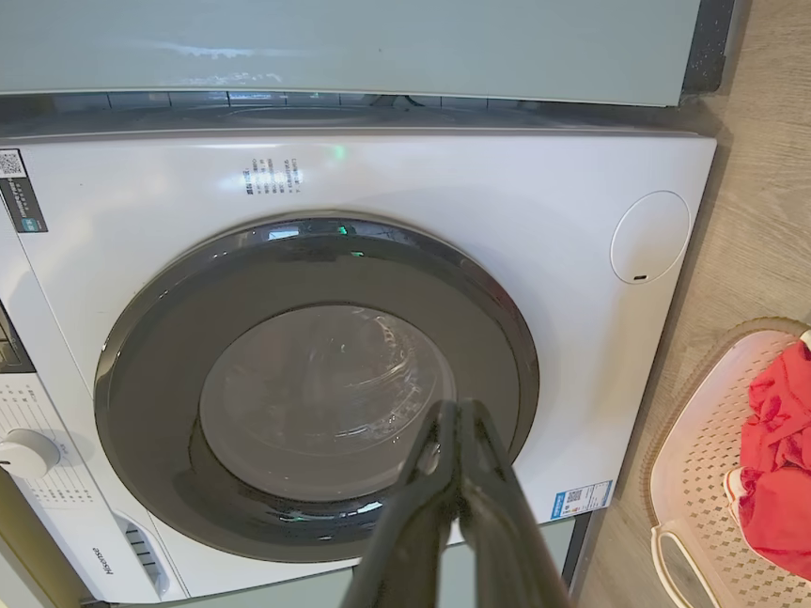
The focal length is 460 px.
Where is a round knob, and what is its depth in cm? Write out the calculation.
Pixel: (27, 452)
Edge pixels: (7, 435), (45, 472)
Apparent size = √((45 − 7)² + (472 − 435)²) = 53 px
True size ≈ 5.3 cm
Distance from the camera = focal length × true size ÷ apparent size = 460 × 5.3 ÷ 53 = 46.0 cm
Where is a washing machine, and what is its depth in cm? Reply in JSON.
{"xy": [207, 288], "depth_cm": 40.8}
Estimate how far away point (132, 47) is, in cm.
35.6
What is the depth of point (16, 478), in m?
0.494
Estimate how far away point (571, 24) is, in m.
0.433
